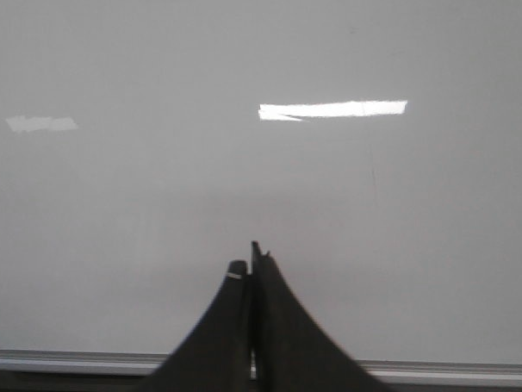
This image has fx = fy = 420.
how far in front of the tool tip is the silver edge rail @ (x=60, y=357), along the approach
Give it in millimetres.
That'd be 203 mm.
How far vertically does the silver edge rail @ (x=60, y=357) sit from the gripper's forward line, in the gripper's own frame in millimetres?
Shift 218 mm down to line up.
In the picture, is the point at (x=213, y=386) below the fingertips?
Yes.
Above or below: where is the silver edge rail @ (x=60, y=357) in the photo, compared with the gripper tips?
The silver edge rail @ (x=60, y=357) appears below the gripper tips in the photo.
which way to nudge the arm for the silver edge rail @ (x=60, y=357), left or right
left
